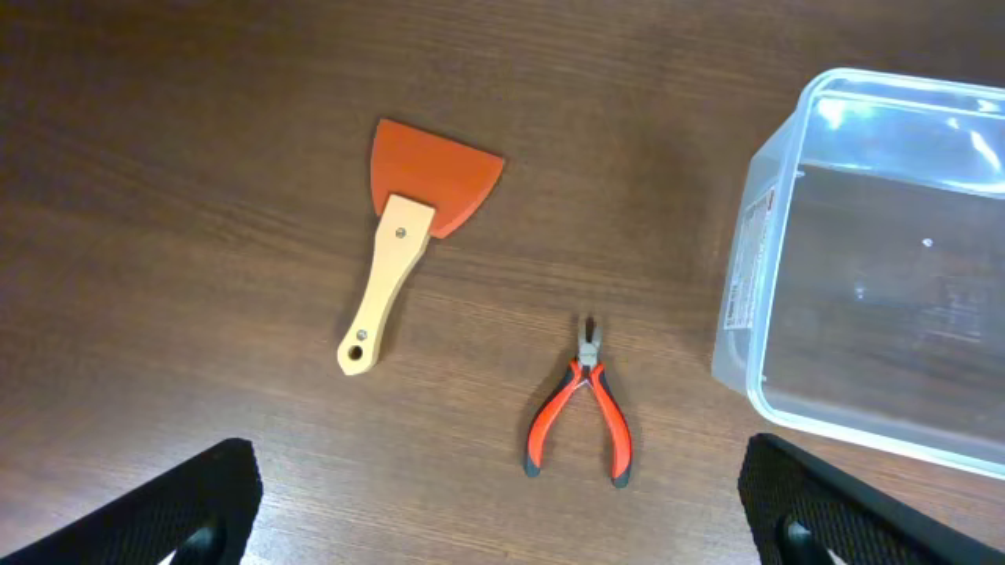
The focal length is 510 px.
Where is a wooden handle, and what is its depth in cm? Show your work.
Position in the image: (405, 220)
Endpoints: (356, 373), (413, 201)
Span in the image = sqrt((413 - 356)^2 + (373 - 201)^2) = 181 px
Physical span: about 12.6 cm
Depth = focal length * physical span / span in the image = 510 * 12.6 / 181 = 35.5 cm
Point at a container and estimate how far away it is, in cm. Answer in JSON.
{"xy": [859, 338], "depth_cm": 34.0}
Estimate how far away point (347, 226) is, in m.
0.377
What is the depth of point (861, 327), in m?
0.340
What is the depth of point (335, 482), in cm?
36.1
